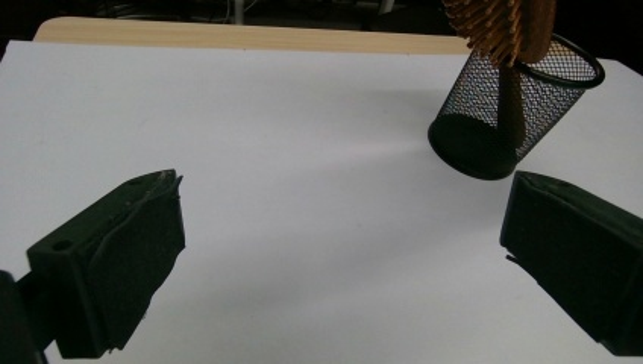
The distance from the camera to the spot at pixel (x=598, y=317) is 0.067 metres.
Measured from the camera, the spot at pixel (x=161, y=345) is 0.158 metres away.
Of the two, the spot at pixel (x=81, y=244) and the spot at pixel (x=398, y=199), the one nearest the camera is the spot at pixel (x=81, y=244).
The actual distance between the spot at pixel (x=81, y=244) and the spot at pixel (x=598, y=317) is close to 0.100 metres.
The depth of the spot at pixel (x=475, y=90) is 0.245 metres.
